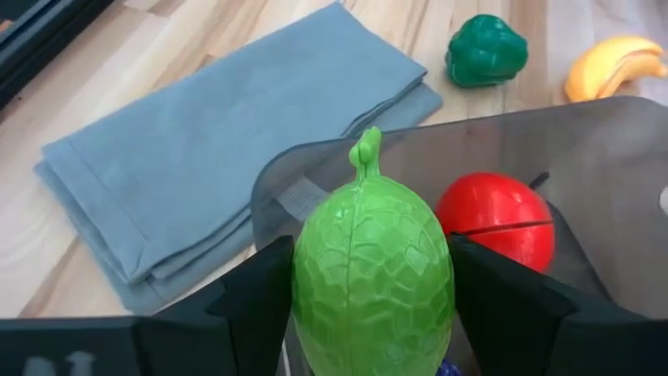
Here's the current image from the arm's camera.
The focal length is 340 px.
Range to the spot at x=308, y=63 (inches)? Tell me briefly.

The spot at x=308, y=63 appears at a camera distance of 9.7 inches.

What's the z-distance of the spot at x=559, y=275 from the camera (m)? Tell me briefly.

The spot at x=559, y=275 lies at roughly 0.199 metres from the camera.

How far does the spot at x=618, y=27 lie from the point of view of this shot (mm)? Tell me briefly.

Seen from the camera, the spot at x=618, y=27 lies at a depth of 319 millimetres.

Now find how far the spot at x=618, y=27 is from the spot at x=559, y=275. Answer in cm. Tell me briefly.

As the crow flies, the spot at x=559, y=275 to the spot at x=618, y=27 is 27.4 centimetres.

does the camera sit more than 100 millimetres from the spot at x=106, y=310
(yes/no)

yes

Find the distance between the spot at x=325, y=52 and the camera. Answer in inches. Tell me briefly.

The spot at x=325, y=52 lies at roughly 9.9 inches from the camera.

